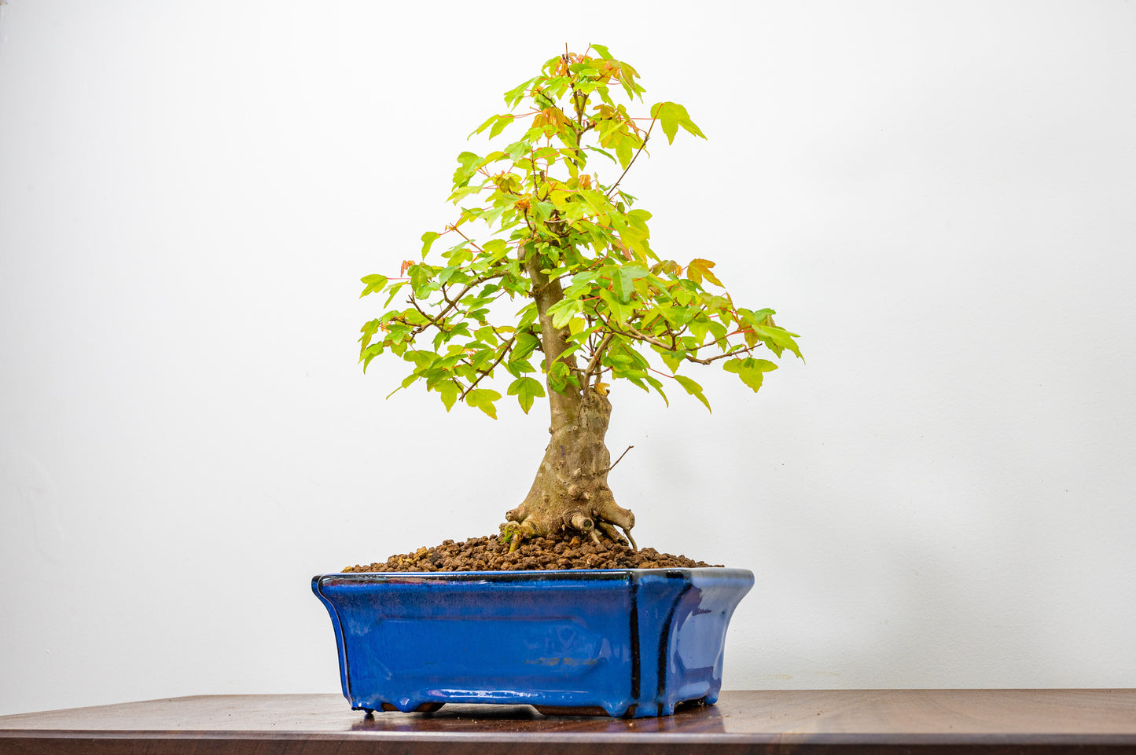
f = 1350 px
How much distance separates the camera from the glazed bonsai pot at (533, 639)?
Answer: approximately 71.8 cm
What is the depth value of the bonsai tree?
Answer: approximately 86.7 cm
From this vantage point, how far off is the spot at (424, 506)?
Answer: approximately 107.4 cm
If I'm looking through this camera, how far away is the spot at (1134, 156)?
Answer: approximately 94.5 cm
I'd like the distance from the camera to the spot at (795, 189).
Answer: approximately 102.3 cm
